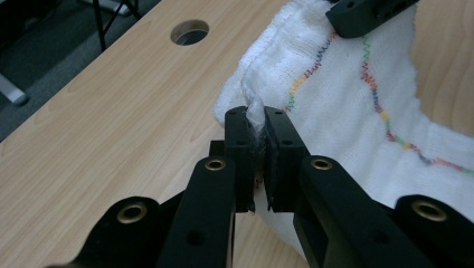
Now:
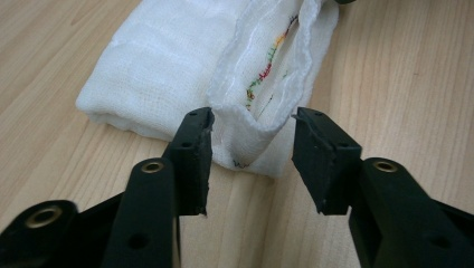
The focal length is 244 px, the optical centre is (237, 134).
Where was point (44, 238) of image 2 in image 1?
on the gripper
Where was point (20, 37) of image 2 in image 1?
[145, 146]
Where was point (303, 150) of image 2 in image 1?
on the gripper
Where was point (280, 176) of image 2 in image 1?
out of view
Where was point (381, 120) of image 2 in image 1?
out of view
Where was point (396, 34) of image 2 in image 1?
out of view
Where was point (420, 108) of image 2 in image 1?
out of view
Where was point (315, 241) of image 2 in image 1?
out of view
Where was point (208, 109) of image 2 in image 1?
on the gripper
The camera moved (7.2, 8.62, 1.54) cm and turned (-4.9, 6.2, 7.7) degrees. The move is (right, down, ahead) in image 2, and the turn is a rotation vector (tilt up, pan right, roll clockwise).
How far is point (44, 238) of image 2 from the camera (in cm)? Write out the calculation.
Same point in image 1: it moves with the camera, so can't triangulate
Depth by eye ≈ 5.2 cm
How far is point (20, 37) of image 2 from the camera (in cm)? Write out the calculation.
Same point in image 1: (145, 146)
Lens distortion: small
Corrected for the turn = (145, 146) rotated by (4.9, -6.2, -7.7) degrees = (115, 140)
Parallax in y = 140 - 37 = 103 px
Pixels from centre = 140 - 134 = 6 px
Depth = (focal length × move down - pixels from centre × move ahead) / parallax = (244 × 8.62 - 6 × 1.54) / 103 = (2103.28 - 9.24) / 103 = 2094.04 / 103 = 20.3 cm
